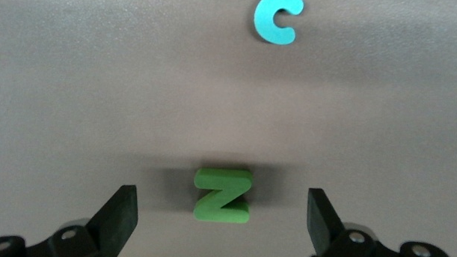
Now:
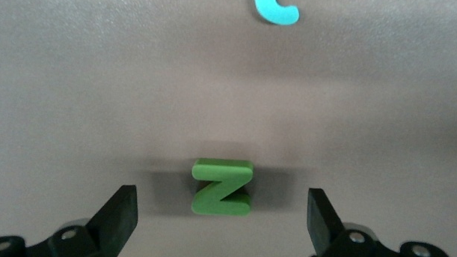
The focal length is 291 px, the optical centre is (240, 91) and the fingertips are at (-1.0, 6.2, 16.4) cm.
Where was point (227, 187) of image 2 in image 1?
[227, 195]
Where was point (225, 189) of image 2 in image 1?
[225, 197]
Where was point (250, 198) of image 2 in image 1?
[248, 205]
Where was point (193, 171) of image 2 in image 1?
[195, 180]
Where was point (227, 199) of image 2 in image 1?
[227, 207]
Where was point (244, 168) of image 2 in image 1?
[243, 178]
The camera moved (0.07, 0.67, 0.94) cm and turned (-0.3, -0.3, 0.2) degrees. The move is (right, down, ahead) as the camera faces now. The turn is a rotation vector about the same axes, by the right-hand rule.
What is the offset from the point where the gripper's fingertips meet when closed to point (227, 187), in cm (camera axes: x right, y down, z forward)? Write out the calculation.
Same point in image 1: (227, 195)
Lens distortion: small
Corrected for the turn = (227, 195) rotated by (0.3, 0.3, -0.2) degrees = (229, 193)
Parallax in y = 193 - 187 = 6 px, too small to triangulate
Depth by eye: about 15.2 cm
Right of the camera = (x - centre x) * depth / focal length = (227 - 240) * 15.2 / 291 = -0.7 cm
Down from the camera = (y - centre y) * depth / focal length = (187 - 91) * 15.2 / 291 = 5.0 cm
Offset = (right, down, depth) - fingertips = (-0.7, 5.0, 15.2) - (-1.0, 6.2, 16.4) = (0.3, -1.2, -1.2) cm
If I closed now, would that point be between the fingertips? maybe
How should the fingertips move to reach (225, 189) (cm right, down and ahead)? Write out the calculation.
Same point in image 1: (225, 197)
Lens distortion: small
Corrected for the turn = (225, 197) rotated by (0.3, 0.3, -0.2) degrees = (227, 195)
Parallax in y = 195 - 189 = 6 px, too small to triangulate
Depth by eye: about 15.2 cm
Right of the camera = (x - centre x) * depth / focal length = (225 - 240) * 15.2 / 291 = -0.8 cm
Down from the camera = (y - centre y) * depth / focal length = (189 - 91) * 15.2 / 291 = 5.1 cm
Offset = (right, down, depth) - fingertips = (-0.8, 5.1, 15.2) - (-1.0, 6.2, 16.4) = (0.2, -1.1, -1.2) cm
If I closed now, would that point be between the fingertips? maybe
